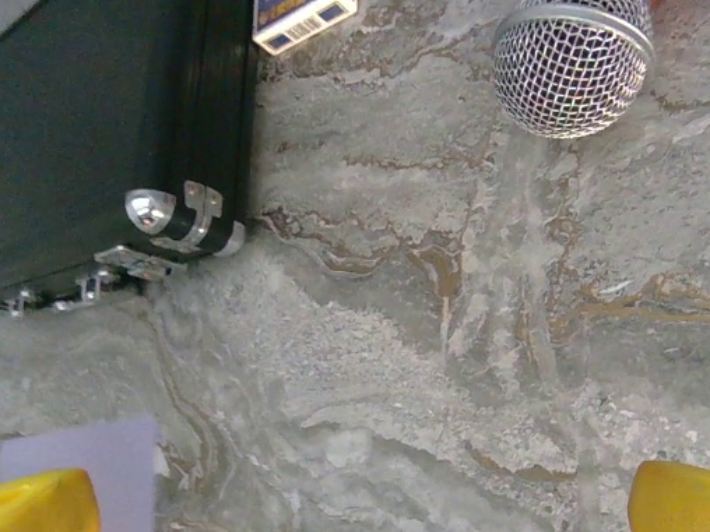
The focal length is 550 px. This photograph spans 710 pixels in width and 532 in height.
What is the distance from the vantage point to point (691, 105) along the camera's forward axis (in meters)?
0.18

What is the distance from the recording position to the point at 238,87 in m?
0.29

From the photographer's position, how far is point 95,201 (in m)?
0.27

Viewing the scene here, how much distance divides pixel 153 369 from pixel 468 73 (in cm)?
23.9

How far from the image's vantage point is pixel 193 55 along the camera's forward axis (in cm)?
27.3

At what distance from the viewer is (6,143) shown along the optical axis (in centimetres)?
35.4

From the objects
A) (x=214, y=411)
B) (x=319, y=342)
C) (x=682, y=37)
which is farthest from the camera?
(x=214, y=411)

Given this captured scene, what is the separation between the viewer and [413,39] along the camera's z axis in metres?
0.26

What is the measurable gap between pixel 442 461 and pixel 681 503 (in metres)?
0.13

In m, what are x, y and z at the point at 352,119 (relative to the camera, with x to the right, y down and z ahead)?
(-0.001, -0.072, 0.272)

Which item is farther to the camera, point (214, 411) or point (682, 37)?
point (214, 411)

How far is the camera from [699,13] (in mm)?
187

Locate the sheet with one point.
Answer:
[106, 511]

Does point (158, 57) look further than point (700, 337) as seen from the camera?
Yes

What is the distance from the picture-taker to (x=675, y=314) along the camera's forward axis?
170mm

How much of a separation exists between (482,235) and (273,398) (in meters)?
0.13

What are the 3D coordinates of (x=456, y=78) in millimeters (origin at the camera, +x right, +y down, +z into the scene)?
(44, -82, 241)

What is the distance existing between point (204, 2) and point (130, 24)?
0.04m
